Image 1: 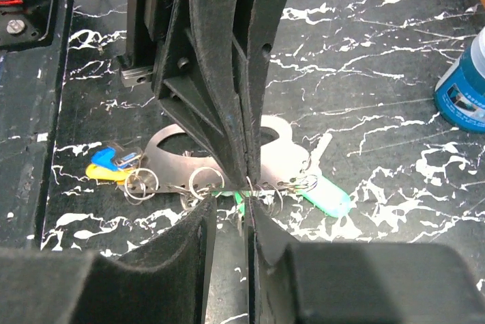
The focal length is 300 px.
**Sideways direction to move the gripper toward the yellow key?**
Left.

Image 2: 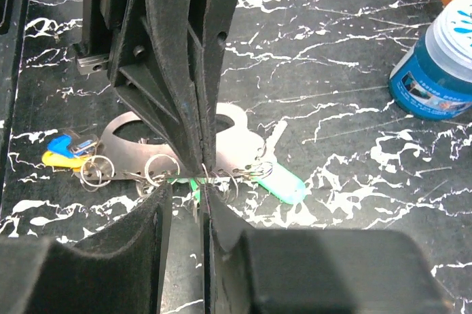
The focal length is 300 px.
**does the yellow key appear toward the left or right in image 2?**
Left.

